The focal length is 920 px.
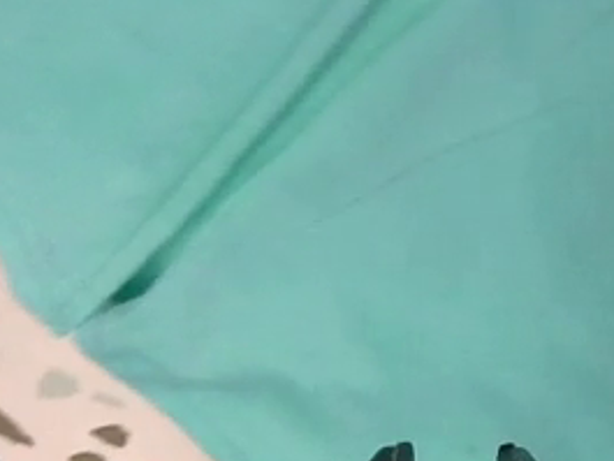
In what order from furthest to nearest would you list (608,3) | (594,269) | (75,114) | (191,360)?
1. (191,360)
2. (75,114)
3. (594,269)
4. (608,3)

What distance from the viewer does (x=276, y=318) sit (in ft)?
0.77

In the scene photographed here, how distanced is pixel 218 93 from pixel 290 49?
2.1cm

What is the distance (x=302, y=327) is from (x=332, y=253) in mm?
25

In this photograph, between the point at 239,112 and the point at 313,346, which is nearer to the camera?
the point at 239,112

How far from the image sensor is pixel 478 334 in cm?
21.0

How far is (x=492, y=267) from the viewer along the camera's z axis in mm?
201

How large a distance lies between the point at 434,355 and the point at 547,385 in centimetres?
2.9

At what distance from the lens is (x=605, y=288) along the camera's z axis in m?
0.19

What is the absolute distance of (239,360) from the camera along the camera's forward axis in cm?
24.6

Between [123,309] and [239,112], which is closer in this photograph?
[239,112]

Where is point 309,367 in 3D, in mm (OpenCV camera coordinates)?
(1, 35, 237)

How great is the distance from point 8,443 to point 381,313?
148 millimetres

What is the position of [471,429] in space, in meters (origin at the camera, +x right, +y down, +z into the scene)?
(0.041, 0.050, 0.224)

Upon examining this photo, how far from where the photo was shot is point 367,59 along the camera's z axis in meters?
0.19

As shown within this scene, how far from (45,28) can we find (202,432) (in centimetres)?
11.3

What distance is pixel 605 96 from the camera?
0.17m

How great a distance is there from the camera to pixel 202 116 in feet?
0.71

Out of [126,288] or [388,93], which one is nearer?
[388,93]

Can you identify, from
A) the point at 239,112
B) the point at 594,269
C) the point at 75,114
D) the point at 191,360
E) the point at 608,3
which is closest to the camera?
the point at 608,3

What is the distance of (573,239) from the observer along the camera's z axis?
19.0 cm

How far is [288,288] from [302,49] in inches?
2.35

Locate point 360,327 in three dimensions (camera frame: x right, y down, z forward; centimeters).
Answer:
(1.3, 2.4, 22.4)
